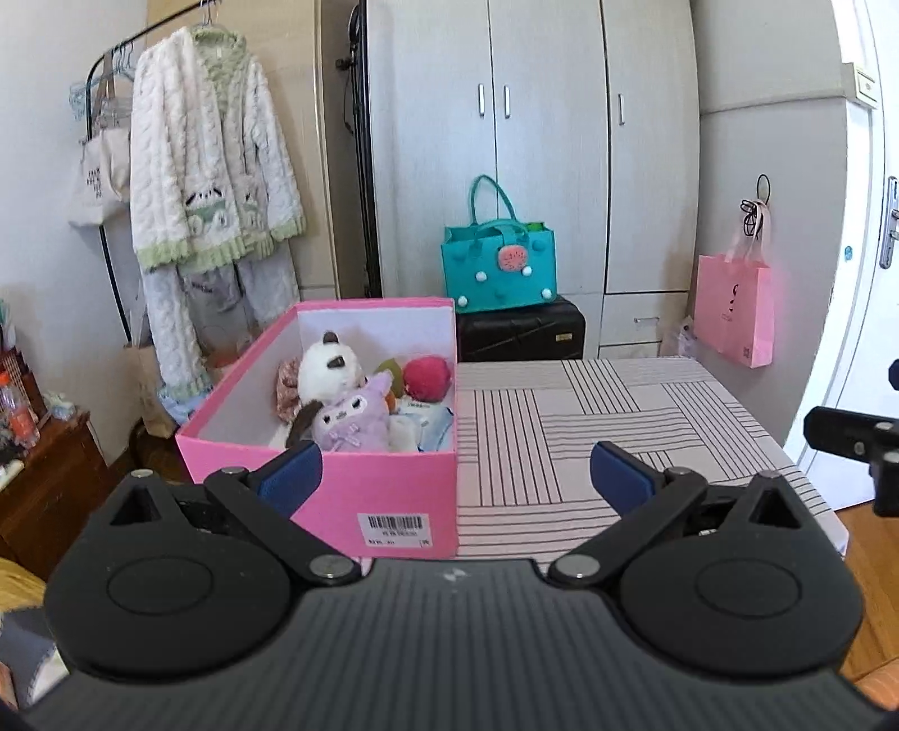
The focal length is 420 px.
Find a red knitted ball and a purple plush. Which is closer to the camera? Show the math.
Red knitted ball: at (426, 377), depth ~ 48.9 cm
Purple plush: at (354, 422), depth ~ 35.2 cm
Compare the depths: 35.2 < 48.9
Closer to the camera: purple plush
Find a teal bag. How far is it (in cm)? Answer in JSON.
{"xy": [498, 265], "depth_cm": 105.1}
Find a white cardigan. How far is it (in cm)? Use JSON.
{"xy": [213, 184], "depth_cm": 82.5}
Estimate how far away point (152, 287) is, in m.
0.776
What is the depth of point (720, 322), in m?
1.013
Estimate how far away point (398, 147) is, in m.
1.081
